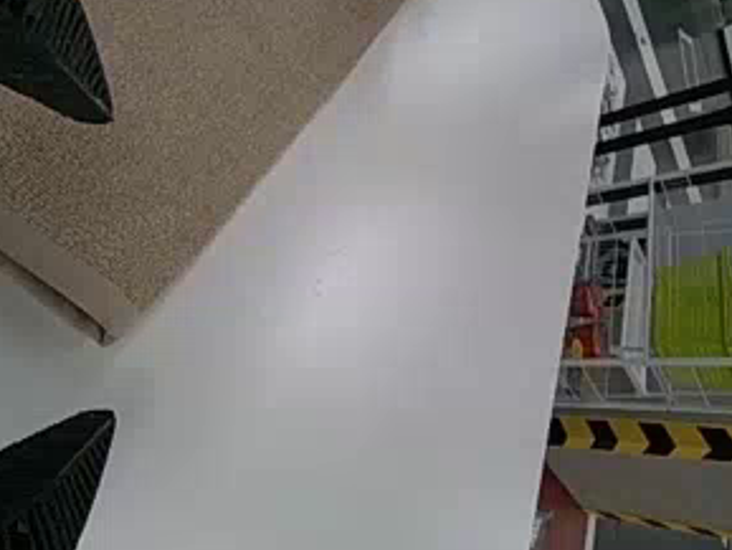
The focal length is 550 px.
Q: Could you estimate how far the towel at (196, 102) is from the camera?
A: 271mm
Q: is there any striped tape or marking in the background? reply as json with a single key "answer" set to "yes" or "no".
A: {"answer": "yes"}
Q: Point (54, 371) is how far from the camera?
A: 217mm
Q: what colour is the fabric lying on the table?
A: the fabric is a brownish beige.
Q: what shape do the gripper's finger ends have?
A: tapered, narrowing toward the tip
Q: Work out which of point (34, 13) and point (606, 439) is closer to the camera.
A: point (34, 13)
